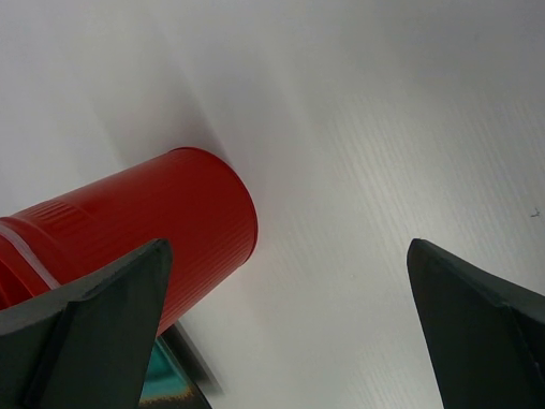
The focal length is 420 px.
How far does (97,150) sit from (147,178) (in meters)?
0.14

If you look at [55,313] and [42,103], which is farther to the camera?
[42,103]

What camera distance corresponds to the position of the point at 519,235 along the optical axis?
0.21m

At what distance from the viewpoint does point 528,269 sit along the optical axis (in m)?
0.22

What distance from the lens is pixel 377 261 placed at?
267mm

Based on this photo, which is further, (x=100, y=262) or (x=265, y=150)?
(x=265, y=150)

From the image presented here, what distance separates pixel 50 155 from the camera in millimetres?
417

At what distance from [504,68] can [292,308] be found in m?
0.22

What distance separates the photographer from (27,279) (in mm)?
190

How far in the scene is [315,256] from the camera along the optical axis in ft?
0.96

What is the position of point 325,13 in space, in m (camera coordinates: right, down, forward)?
(0.029, -0.103, 0.223)

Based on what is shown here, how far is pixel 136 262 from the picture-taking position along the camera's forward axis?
0.393 ft

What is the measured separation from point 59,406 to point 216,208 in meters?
0.20

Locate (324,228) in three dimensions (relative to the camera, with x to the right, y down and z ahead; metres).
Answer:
(0.035, 0.016, 0.279)

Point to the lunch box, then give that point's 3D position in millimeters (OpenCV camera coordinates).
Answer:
(128, 227), at (-78, 12, 232)

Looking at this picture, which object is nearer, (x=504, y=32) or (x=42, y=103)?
(x=504, y=32)

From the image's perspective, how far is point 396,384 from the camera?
300 mm

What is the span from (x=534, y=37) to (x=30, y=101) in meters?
0.41
